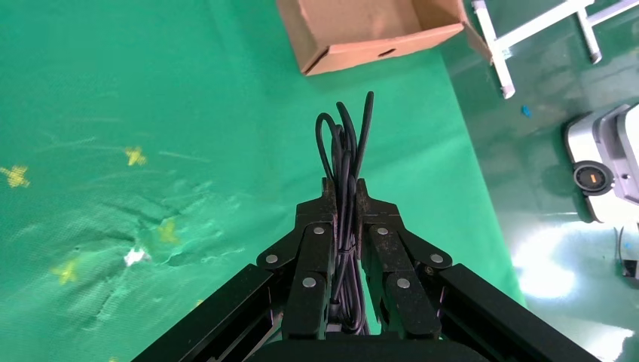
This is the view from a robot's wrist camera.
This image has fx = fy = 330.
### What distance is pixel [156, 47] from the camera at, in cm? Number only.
24.9

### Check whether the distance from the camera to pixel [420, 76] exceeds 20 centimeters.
Yes.

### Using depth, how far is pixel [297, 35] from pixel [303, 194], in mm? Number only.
142

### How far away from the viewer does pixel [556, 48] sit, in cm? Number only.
202.7

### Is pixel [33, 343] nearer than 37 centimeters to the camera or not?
Yes.

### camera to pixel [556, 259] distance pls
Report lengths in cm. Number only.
174.0

